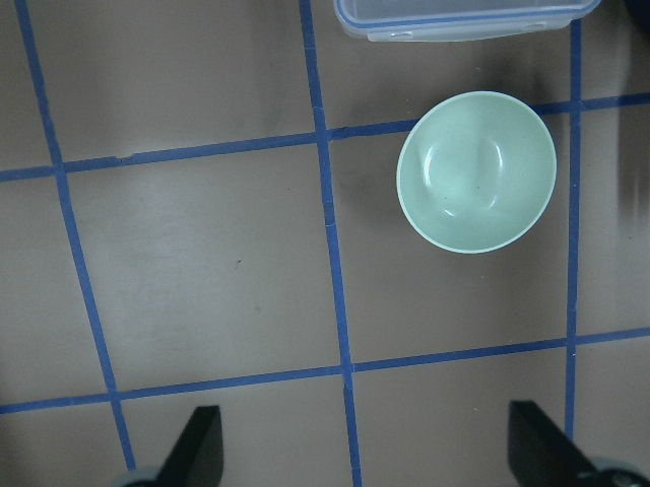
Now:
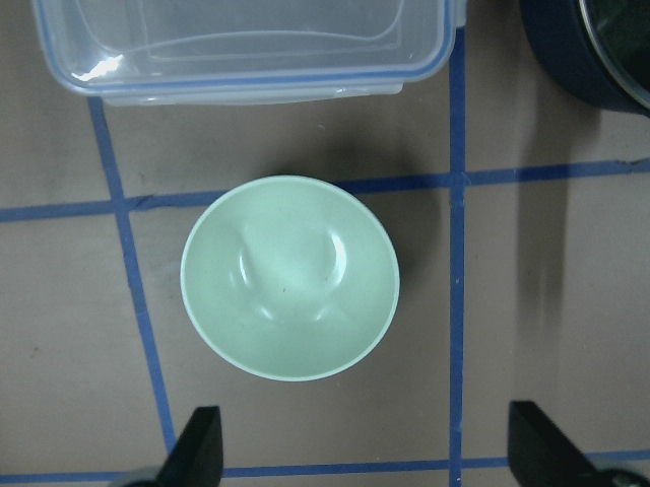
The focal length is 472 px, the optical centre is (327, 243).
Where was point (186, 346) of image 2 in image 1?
[363, 251]
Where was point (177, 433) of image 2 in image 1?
[348, 325]
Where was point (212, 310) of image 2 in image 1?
[406, 206]
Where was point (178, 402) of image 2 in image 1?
[351, 298]
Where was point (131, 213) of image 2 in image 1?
[330, 142]
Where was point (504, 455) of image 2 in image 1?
[608, 331]
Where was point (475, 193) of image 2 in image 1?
[588, 116]
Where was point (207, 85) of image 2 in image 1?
[442, 23]
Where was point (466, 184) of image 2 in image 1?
[582, 109]
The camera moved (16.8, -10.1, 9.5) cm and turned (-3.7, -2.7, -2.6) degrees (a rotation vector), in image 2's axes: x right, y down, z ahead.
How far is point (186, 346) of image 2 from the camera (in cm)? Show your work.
Same point in image 1: (363, 251)
Lens distortion: small
Corrected for the turn = (363, 251) rotated by (3.7, 2.7, 2.6) degrees = (386, 223)
Shift in x = 386 - 186 = 200 px
Pixels from centre = 386 - 327 = 59 px
Depth = (focal length * move right - pixels from centre * move ahead) / shift = (472 * 16.8 - 59 * 9.5) / 200 = (7929.6 - 560.5) / 200 = 7369.1 / 200 = 36.8 cm
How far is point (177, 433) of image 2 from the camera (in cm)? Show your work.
Same point in image 1: (348, 325)
Lens distortion: small
Corrected for the turn = (348, 325) rotated by (3.7, 2.7, 2.6) degrees = (367, 295)
Shift in x = 367 - 177 = 190 px
Pixels from centre = 367 - 327 = 40 px
Depth = (focal length * move right - pixels from centre * move ahead) / shift = (472 * 16.8 - 40 * 9.5) / 190 = (7929.6 - 380) / 190 = 7549.6 / 190 = 39.7 cm
